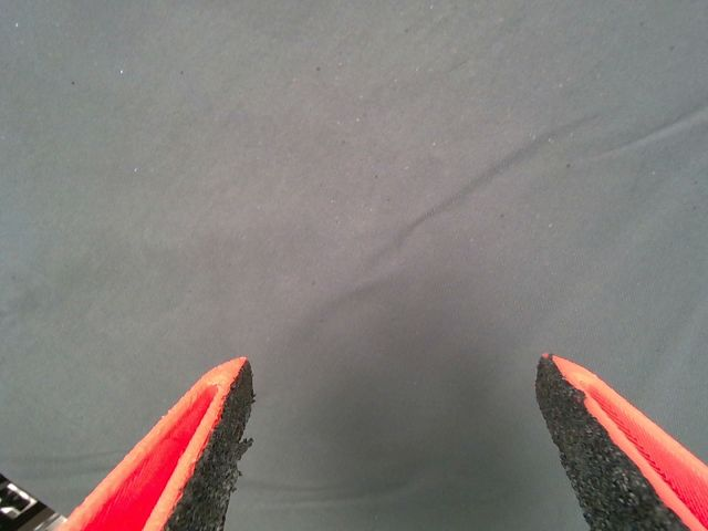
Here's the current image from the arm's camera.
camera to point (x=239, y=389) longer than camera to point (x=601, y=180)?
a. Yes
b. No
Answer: b
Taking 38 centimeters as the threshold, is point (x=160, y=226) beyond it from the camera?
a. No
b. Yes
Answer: a
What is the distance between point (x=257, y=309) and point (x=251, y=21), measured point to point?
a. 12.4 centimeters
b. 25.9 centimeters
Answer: a
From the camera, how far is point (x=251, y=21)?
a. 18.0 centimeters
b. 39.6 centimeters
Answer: a
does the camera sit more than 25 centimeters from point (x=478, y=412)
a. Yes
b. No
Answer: b
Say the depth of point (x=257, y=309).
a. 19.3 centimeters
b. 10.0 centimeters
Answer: a
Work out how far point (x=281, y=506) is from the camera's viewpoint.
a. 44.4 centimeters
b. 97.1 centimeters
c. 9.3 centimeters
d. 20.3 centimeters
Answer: d
